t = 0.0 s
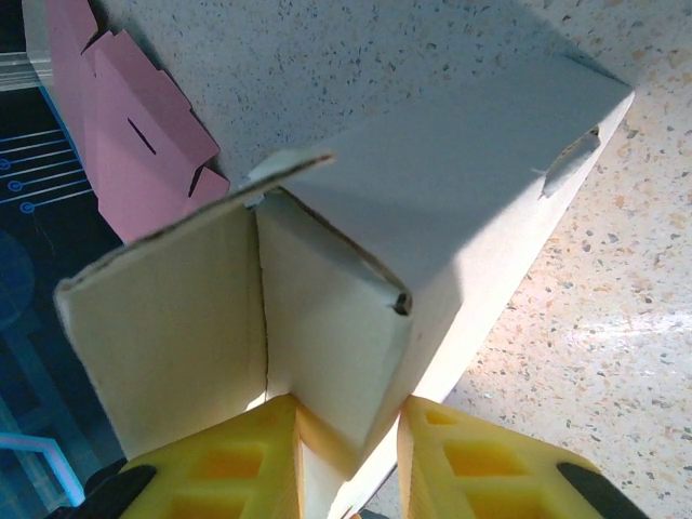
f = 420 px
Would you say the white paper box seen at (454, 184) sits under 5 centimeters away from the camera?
No
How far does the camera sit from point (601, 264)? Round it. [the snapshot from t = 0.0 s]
16 centimeters
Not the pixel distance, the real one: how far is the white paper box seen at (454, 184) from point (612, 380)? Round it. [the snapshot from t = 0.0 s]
14 centimeters
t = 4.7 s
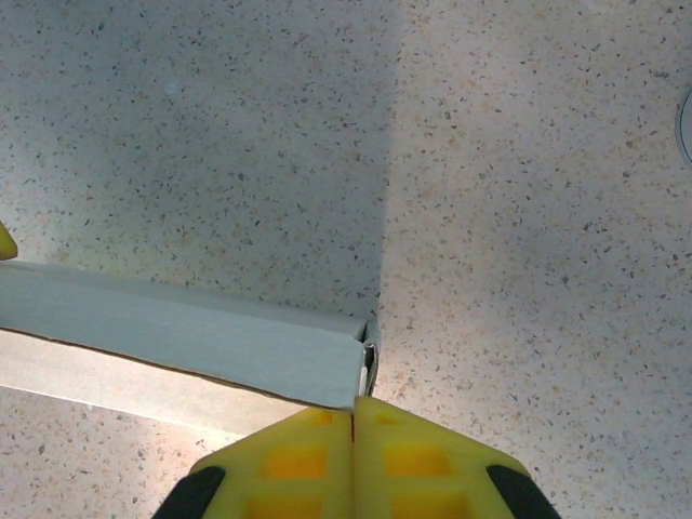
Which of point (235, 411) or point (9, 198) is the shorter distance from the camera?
Point (235, 411)
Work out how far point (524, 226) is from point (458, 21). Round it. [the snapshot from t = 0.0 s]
10 centimeters
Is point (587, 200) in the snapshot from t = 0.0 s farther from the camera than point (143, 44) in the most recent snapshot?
No
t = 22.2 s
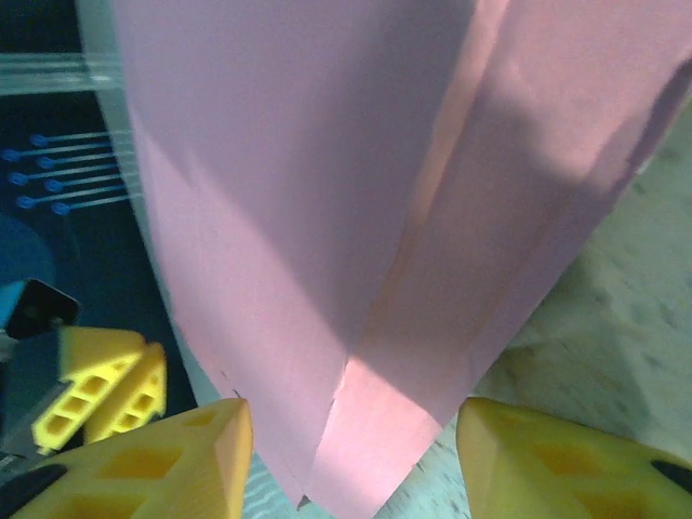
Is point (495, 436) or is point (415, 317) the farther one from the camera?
Point (415, 317)
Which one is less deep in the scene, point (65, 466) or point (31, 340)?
Point (65, 466)
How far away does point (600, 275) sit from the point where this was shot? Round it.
7 centimeters
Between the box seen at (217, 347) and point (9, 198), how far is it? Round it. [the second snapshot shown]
24 centimeters
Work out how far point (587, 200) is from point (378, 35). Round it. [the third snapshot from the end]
11 centimeters
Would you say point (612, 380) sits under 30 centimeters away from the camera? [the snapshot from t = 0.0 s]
Yes
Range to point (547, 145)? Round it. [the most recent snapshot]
6 centimeters
